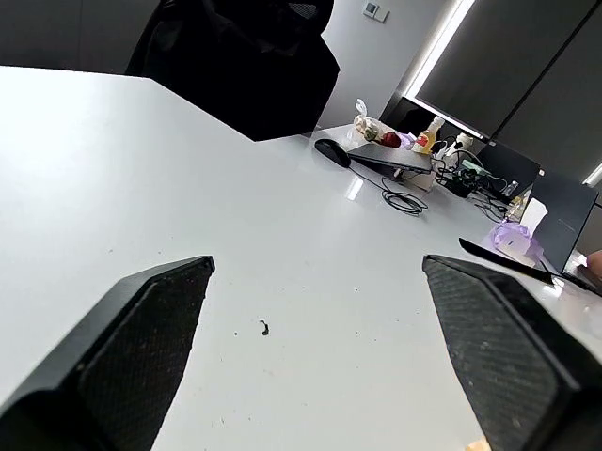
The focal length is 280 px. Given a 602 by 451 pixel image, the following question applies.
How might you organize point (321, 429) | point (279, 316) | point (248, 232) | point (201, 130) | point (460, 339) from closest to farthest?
point (460, 339), point (321, 429), point (279, 316), point (248, 232), point (201, 130)

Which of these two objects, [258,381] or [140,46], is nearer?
[258,381]

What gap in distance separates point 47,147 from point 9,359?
24.0cm

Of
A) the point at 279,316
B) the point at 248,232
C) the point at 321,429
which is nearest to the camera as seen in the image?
the point at 321,429

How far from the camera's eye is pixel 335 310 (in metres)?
0.29

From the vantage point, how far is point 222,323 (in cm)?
22.3

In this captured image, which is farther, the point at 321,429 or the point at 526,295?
the point at 321,429

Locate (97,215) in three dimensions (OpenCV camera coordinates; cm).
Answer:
(-18.8, -2.5, 25.2)

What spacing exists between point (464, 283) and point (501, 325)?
1.6 cm

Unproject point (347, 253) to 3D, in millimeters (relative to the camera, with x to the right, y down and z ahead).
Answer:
(50, 12, 387)

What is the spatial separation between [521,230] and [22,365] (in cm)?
85.5

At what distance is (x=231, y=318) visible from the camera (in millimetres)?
230

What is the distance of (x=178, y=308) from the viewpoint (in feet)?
0.25

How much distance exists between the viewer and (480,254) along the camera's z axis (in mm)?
604

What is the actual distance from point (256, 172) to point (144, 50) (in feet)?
2.00

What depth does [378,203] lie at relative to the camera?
0.60m

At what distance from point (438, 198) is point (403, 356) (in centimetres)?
69.5

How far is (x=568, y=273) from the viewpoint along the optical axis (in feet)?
2.48

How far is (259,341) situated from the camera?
0.22m

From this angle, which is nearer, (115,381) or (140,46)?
(115,381)

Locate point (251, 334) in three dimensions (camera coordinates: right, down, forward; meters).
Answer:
(-0.047, 0.072, 0.225)

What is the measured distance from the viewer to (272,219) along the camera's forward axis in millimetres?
375

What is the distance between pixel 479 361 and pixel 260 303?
20.7 centimetres
